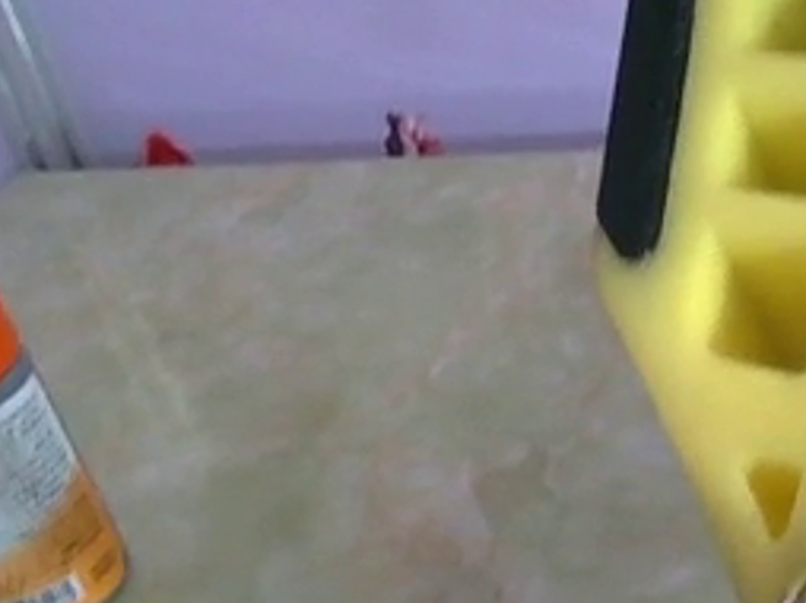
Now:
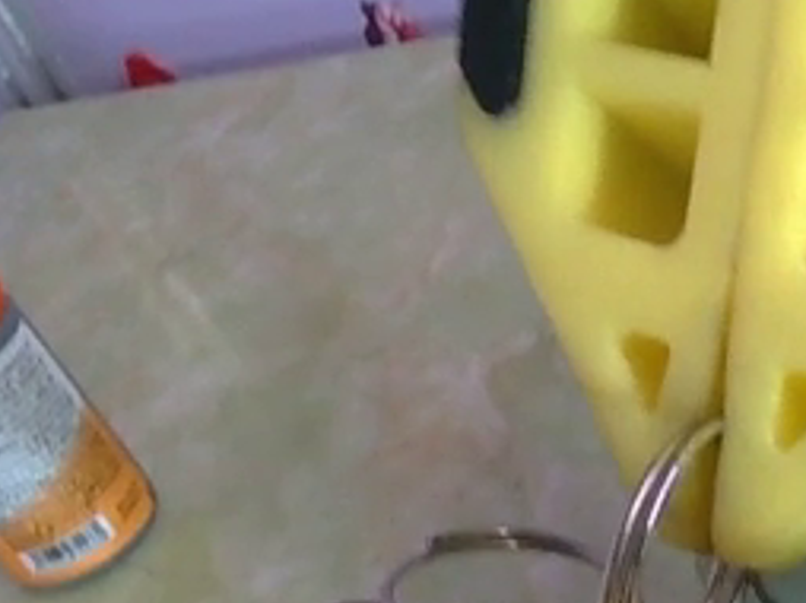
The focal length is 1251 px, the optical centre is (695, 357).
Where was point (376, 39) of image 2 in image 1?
[395, 150]
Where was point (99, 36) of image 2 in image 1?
[125, 112]
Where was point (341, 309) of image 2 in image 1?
[336, 402]
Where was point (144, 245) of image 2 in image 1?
[145, 317]
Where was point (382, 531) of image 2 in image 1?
out of view
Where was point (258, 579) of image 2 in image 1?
out of view
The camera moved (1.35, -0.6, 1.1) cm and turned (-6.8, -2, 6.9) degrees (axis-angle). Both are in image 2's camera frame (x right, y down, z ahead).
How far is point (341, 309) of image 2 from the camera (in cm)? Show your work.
Match in image 1: (336, 402)
Lens distortion: small
With the camera's turn undone = (336, 402) rotated by (6.8, 2, -6.9) degrees = (382, 294)
Parallax in x = 382 - 341 = 41 px
Pixels from centre = 382 - 695 = -313 px
Depth = (focal length · move right - pixels from centre · move ahead) / parallax = (1251 · 1.35 - (-313) · 1.1) / 41 = (1688.85 - (-344.3)) / 41 = 2033.15 / 41 = 49.6 cm
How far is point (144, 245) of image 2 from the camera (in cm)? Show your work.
Match in image 1: (145, 317)
Lens distortion: small
With the camera's turn undone = (145, 317) rotated by (6.8, 2, -6.9) degrees = (183, 233)
Parallax in x = 183 - 144 = 39 px
Pixels from centre = 183 - 695 = -512 px
Depth = (focal length · move right - pixels from centre · move ahead) / parallax = (1251 · 1.35 - (-512) · 1.1) / 39 = (1688.85 - (-563.2)) / 39 = 2252.05 / 39 = 57.7 cm
